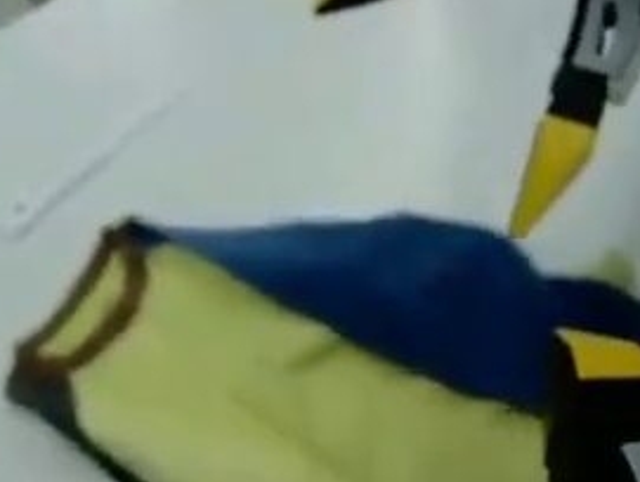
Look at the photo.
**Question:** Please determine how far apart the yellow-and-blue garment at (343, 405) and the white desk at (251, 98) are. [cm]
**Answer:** About 37.0 centimeters.

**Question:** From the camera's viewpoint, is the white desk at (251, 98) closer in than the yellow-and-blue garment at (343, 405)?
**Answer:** nope

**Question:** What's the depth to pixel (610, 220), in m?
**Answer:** Maybe 0.370 meters.

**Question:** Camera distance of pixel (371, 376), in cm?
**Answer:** It's about 30.2 centimeters away.

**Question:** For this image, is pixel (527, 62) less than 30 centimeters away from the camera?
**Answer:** nope

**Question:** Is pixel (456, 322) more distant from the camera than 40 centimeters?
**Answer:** nope

